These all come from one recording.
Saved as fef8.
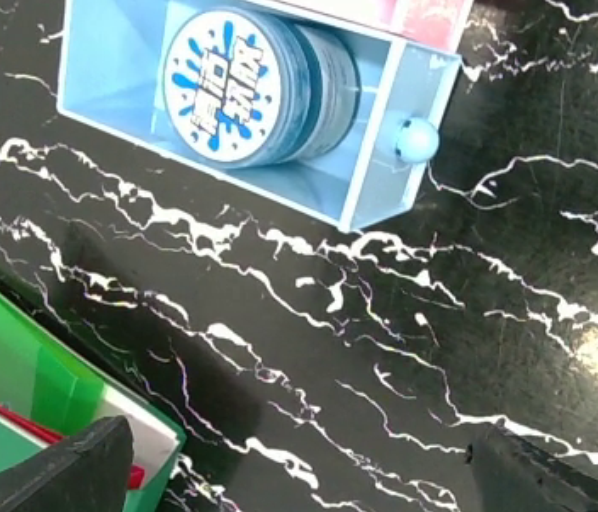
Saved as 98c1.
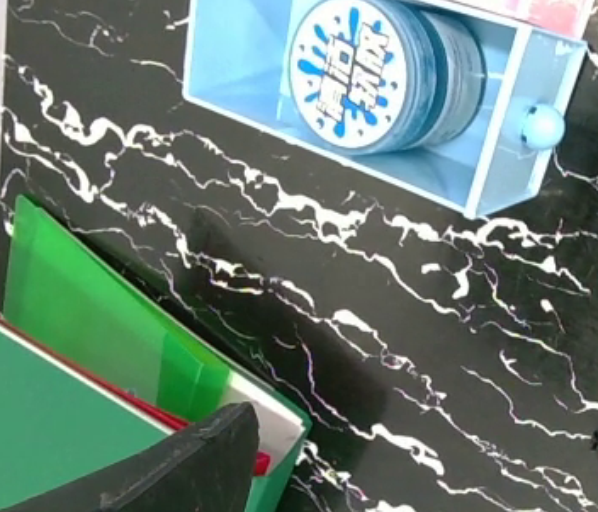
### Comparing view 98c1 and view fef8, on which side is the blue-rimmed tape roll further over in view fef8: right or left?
Left.

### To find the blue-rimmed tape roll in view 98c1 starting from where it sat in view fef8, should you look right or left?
Right.

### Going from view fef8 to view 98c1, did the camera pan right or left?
Left.

